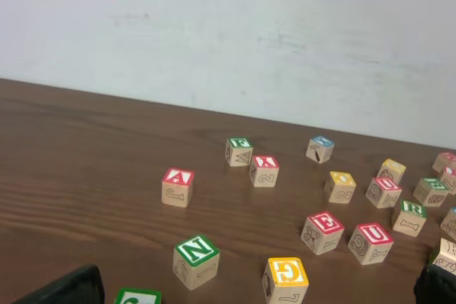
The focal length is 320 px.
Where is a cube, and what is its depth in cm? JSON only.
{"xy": [196, 253], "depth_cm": 27.3}
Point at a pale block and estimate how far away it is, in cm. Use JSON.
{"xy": [322, 232], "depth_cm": 32.7}
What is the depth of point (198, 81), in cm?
58.9
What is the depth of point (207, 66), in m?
0.576
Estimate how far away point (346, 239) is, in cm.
36.9
